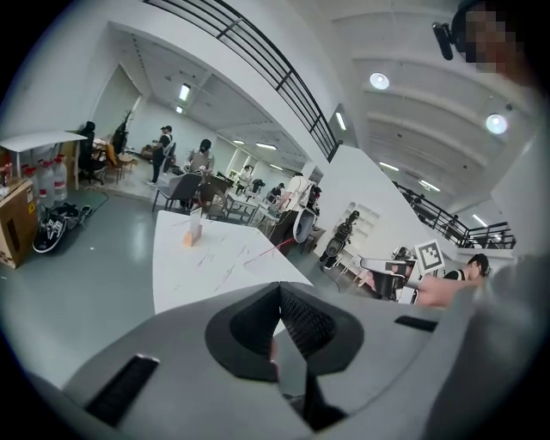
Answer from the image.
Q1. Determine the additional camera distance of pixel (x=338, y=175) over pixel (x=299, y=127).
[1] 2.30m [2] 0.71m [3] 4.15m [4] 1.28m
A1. 4

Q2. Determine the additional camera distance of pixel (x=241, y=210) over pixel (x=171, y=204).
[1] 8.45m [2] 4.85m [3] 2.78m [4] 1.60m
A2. 4

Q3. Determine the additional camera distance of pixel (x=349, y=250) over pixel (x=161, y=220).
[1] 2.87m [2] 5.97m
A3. 1

